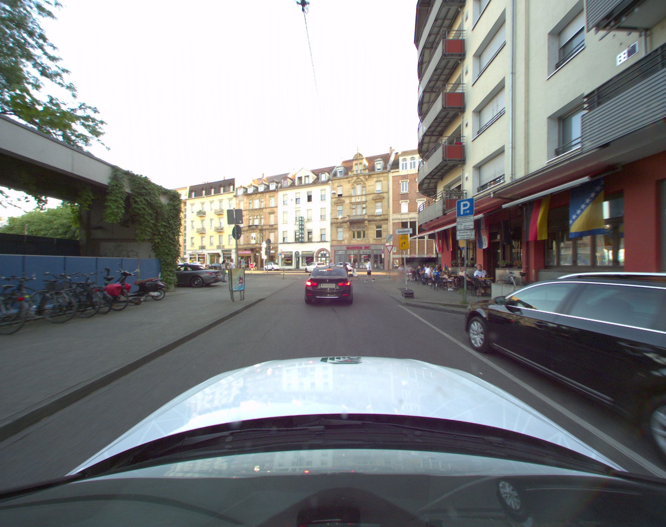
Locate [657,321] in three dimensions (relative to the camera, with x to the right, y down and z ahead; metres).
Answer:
(2.72, 0.50, 2.12)

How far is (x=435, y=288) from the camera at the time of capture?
45.3 ft

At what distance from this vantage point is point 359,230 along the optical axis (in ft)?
144

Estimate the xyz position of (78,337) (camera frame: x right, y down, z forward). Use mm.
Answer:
(-5014, 1448, 4814)

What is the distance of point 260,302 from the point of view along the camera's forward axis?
10042 millimetres

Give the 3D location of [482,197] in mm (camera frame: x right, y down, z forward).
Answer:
(5819, -2564, 10036)

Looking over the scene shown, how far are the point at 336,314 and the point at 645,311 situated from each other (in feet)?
19.3

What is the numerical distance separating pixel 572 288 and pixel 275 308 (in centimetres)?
749

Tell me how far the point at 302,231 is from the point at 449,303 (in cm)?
4056

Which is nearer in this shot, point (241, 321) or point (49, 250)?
point (241, 321)

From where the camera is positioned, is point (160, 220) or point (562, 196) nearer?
point (562, 196)

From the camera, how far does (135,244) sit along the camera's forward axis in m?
12.3

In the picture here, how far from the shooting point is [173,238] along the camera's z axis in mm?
12429

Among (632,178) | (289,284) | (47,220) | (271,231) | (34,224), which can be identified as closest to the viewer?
(632,178)

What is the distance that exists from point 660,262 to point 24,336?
531 inches

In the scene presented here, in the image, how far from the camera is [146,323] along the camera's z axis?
5.97 m

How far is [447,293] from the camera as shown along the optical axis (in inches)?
455

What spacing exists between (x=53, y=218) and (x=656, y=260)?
4041 cm

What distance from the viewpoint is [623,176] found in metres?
6.27

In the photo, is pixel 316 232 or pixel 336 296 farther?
pixel 316 232

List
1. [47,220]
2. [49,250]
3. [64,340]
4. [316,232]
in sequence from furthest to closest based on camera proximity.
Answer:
1. [316,232]
2. [47,220]
3. [49,250]
4. [64,340]

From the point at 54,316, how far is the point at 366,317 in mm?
7450

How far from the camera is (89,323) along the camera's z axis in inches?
231
